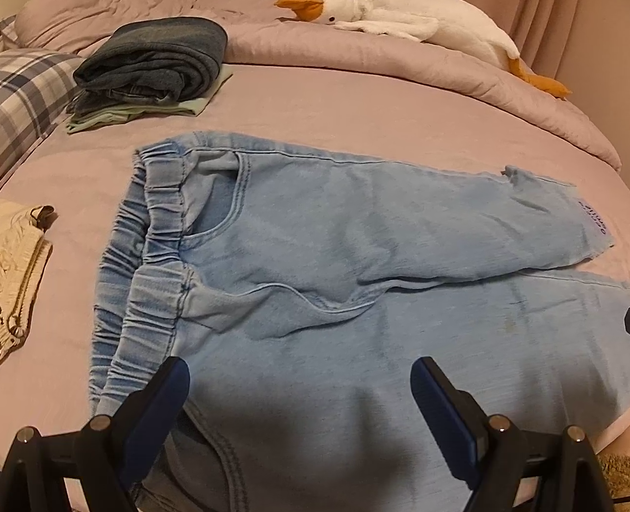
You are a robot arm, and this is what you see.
**Which is the far one, the point at column 291, row 229 or the point at column 335, row 392?
Options: the point at column 291, row 229 | the point at column 335, row 392**
the point at column 291, row 229

**Which is the far one, the point at column 260, row 340 or the point at column 205, row 145?
Options: the point at column 260, row 340 | the point at column 205, row 145**
the point at column 205, row 145

**Which is the far one, the point at column 149, row 329 or the point at column 522, row 305?
Options: the point at column 149, row 329 | the point at column 522, row 305**
the point at column 522, row 305

**Could you tell me how far apart the point at column 335, row 392 and the point at column 291, row 229 really are?
Options: 12.4 cm | 24.5 cm**
12.4 cm

**Report the depth value at the point at column 310, row 72.
Options: 32.5 cm | 49.2 cm | 14.2 cm | 21.5 cm**
49.2 cm

**What is the true 3D distance from the point at column 149, row 329 to the point at column 260, row 340?
Options: 22.2 cm | 3.8 cm | 12.4 cm | 6.9 cm**
6.9 cm

**Could you tell me how far apart the point at column 310, row 72 and the point at column 522, row 305 really are?
Options: 50.9 cm | 13.5 cm | 98.9 cm | 26.2 cm**
50.9 cm

